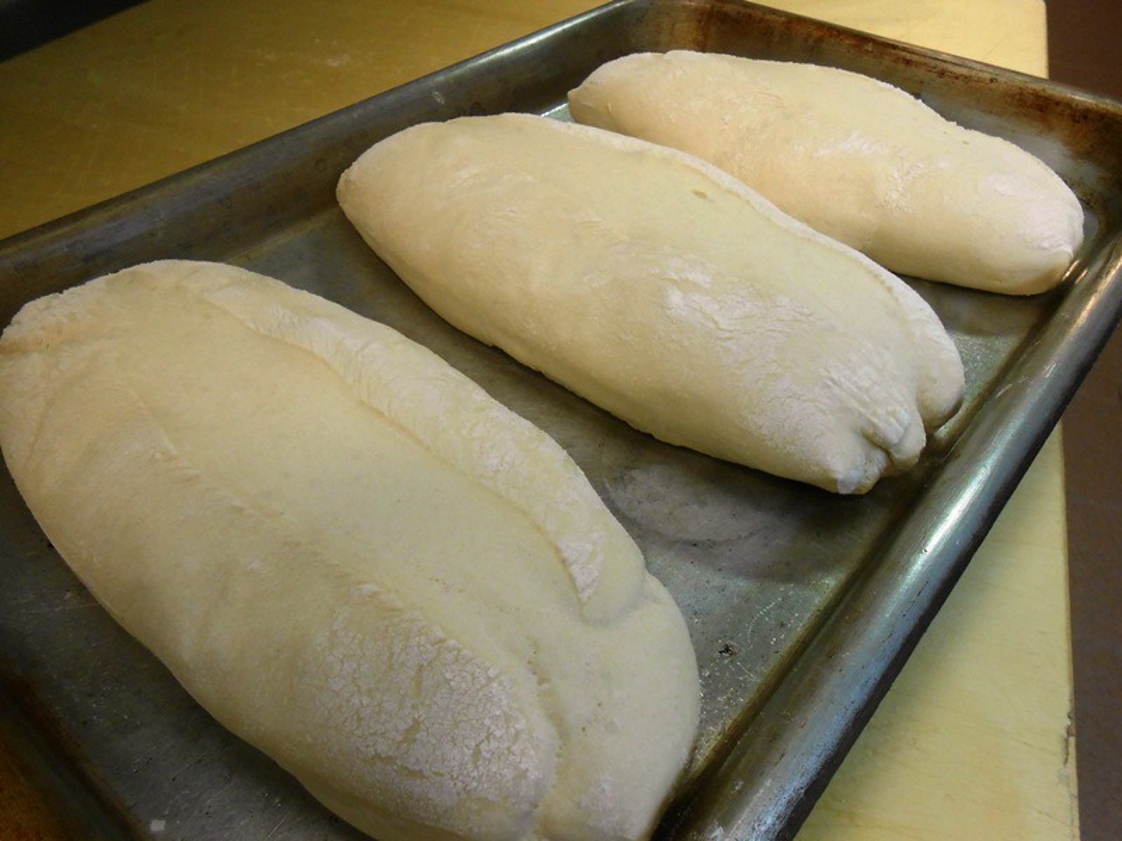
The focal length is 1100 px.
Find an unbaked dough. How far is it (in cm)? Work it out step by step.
Location: (662, 295)
Edges: (359, 160), (944, 416)
Size in the image = sqrt((944 - 359)^2 + (416 - 160)^2) = 639 px
Actual size: about 23.0 cm
Depth = focal length * actual size / size in the image = 1100 * 23.0 / 639 = 39.6 cm
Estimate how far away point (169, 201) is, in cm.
43.9
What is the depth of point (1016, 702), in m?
0.347
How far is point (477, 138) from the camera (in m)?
0.451
